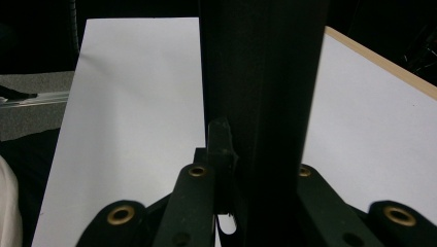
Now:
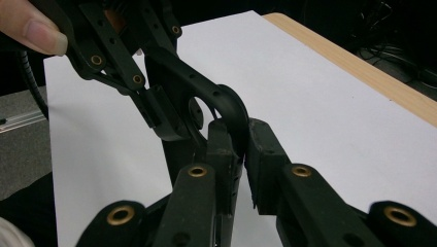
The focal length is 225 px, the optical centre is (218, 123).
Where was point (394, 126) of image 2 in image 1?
out of view
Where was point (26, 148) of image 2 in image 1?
[47, 124]
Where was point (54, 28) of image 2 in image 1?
out of view
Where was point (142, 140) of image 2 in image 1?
[168, 99]
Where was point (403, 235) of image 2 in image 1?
on the gripper
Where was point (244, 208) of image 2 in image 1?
hidden
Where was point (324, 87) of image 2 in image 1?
[379, 91]
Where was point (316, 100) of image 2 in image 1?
[370, 101]
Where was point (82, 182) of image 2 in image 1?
[93, 124]
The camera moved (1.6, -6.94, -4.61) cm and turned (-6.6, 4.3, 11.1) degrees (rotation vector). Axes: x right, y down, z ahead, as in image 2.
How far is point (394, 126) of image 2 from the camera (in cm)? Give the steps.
Match in image 1: out of view, so can't triangulate
Estimated depth ≈ 33.2 cm
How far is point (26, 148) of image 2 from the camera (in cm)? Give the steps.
Match in image 1: (47, 124)
Lens distortion: small
Corrected for the turn = (47, 124) rotated by (6.6, -4.3, -11.1) degrees = (20, 134)
Parallax in y = 134 - 148 = -14 px
Pixels from centre = 134 - 123 = 11 px
Depth = (focal length × move down - pixels from centre × move ahead) / parallax = (225 × (-6.94) - 11 × (-4.61)) / (-14) = (-1561.5 - (-50.71)) / (-14) = -1510.79 / (-14) = 107.9 cm
